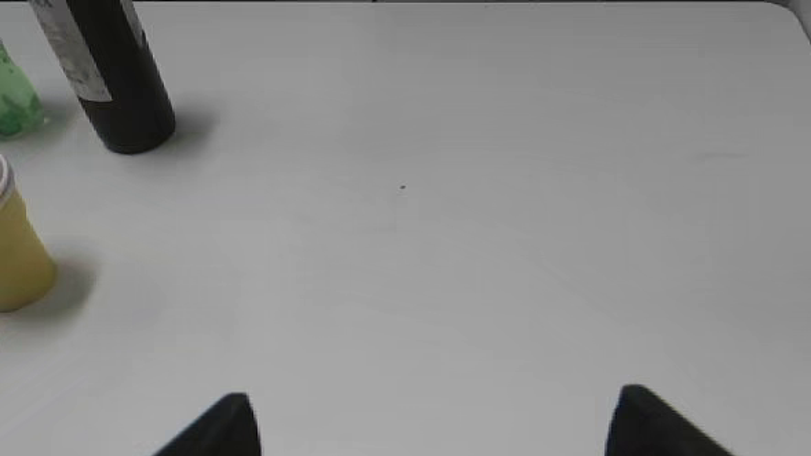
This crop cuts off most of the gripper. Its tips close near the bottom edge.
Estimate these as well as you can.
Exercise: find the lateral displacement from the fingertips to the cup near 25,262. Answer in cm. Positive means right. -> -24.3
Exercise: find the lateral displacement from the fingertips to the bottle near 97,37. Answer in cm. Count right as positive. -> -21.4
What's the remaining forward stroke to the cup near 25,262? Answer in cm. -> 29.2
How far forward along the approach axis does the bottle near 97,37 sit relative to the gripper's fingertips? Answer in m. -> 0.382
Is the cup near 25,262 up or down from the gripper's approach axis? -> down
